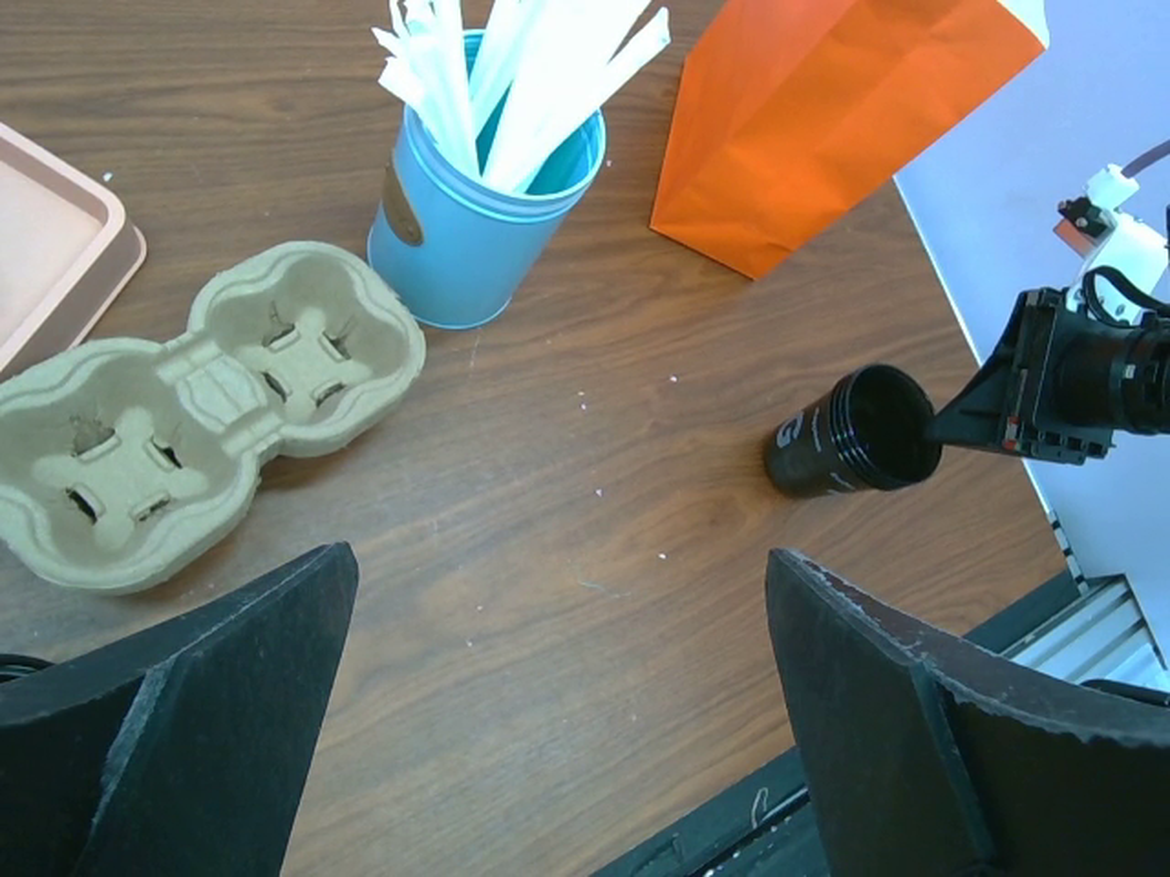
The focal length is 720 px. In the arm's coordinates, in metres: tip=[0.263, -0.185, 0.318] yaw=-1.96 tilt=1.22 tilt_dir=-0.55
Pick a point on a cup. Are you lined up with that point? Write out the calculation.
Cup: at (871, 455)
Going straight down, the gripper lands at: (367, 650)
Offset right in the picture ≈ 0.315 m
Offset up in the picture ≈ 0.133 m
Picture right, in the arm's axes = (cos(yaw), sin(yaw)) = (cos(-1.96), sin(-1.96)) = (-0.379, -0.925)
Picture up, in the arm's axes = (-sin(yaw), cos(yaw)) = (0.925, -0.379)
Move = offset right * picture right + offset up * picture up = 0.315 * (-0.379, -0.925) + 0.133 * (0.925, -0.379) = (0.004, -0.342) m
Target = tip + move = (0.263, -0.185) + (0.004, -0.342) = (0.267, -0.527) m
Distance to move = sqrt(0.004^2 + (-0.342)^2) = 0.342 m
Lined up (within 0.02 m)? 0.342 >= 0.02, so no
